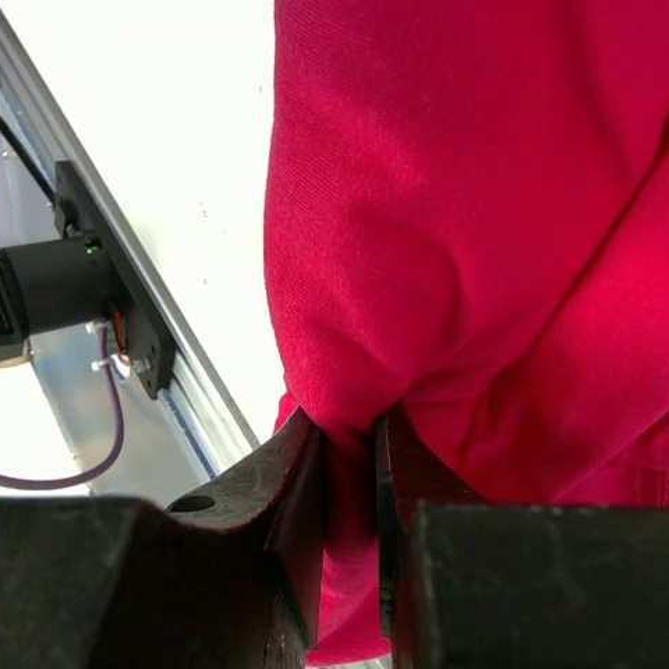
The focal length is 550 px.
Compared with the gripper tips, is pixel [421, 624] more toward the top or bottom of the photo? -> bottom
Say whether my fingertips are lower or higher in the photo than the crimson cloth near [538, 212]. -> lower
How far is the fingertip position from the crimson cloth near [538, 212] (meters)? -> 0.070 meters
